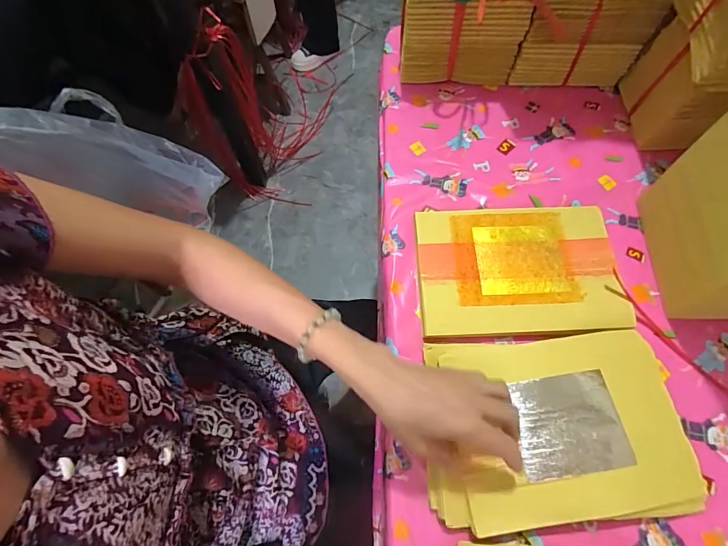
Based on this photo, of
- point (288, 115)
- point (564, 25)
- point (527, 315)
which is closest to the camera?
point (527, 315)

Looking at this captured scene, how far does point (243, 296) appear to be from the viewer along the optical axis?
13.51 inches

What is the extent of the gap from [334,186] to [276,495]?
1.108 metres

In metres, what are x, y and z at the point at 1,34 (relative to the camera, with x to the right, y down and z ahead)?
(-0.964, -0.634, 1.012)

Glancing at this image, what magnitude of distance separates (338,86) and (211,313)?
4.463 feet

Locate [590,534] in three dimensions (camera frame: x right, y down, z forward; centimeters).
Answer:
(21.3, 24.5, 35.7)

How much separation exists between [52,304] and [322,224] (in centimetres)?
112.0

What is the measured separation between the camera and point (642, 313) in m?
0.440

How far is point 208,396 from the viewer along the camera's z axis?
466 mm

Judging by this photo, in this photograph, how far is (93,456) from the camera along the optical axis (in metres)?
0.242

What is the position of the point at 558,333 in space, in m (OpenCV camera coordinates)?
(0.214, 0.067, 0.419)

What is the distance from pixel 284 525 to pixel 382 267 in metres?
0.352

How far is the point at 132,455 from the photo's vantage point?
0.907 ft

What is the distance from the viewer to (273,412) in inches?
21.86

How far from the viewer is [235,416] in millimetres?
490

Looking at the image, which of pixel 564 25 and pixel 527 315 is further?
pixel 564 25

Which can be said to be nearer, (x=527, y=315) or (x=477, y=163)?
(x=527, y=315)

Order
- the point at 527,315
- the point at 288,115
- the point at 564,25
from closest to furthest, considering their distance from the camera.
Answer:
the point at 527,315
the point at 564,25
the point at 288,115

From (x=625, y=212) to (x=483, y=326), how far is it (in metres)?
0.260

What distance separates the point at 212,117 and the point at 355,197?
531 mm

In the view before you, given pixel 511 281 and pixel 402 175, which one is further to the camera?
pixel 402 175

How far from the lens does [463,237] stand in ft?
1.554

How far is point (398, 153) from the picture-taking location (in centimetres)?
54.8
